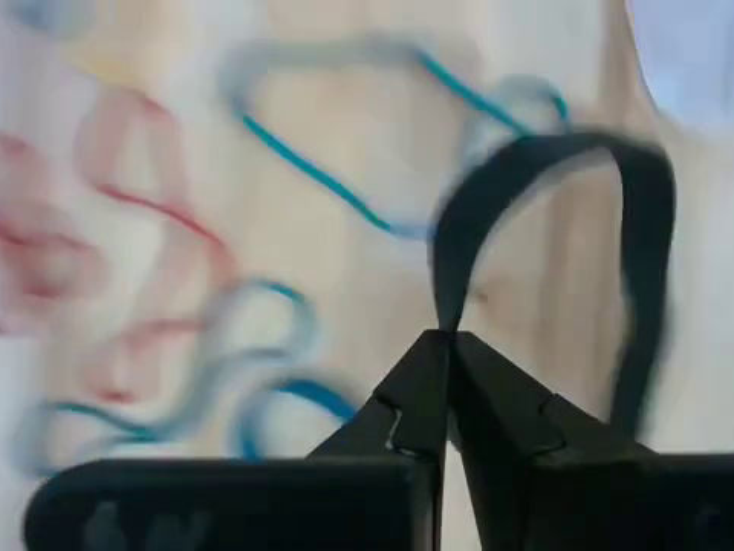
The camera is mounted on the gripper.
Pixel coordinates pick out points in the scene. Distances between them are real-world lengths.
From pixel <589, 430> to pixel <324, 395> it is fourteen centimetres.
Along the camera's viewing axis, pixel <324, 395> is twenty centimetres out.
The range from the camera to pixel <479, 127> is eighteen centimetres.
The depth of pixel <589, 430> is six centimetres.
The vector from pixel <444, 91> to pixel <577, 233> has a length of seven centimetres.
